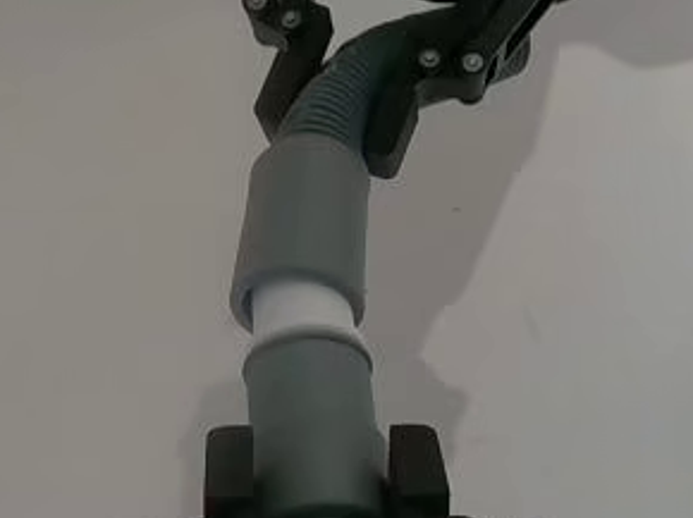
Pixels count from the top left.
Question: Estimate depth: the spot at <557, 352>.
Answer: 37.3 cm

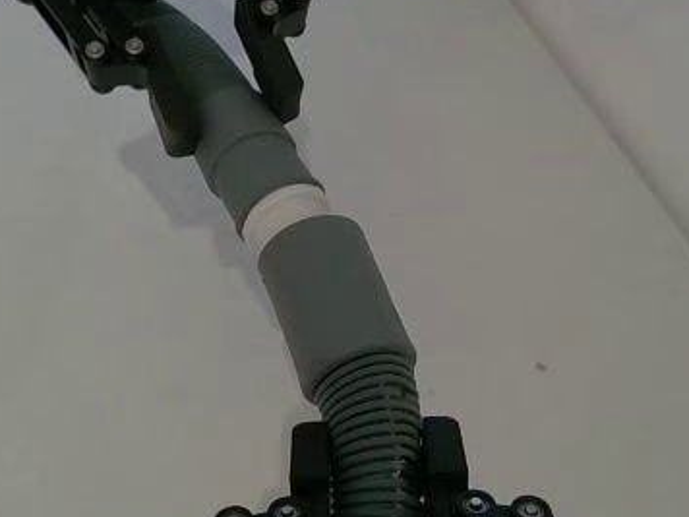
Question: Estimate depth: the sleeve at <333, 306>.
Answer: 17.7 cm

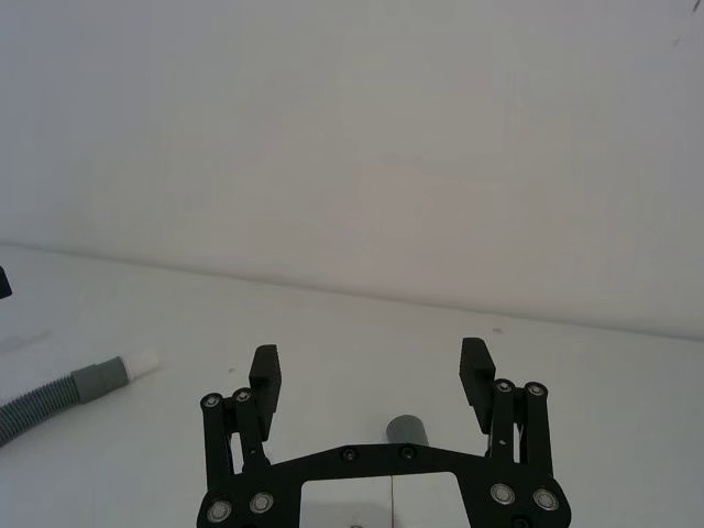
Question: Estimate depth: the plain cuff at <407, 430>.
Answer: 29.5 cm

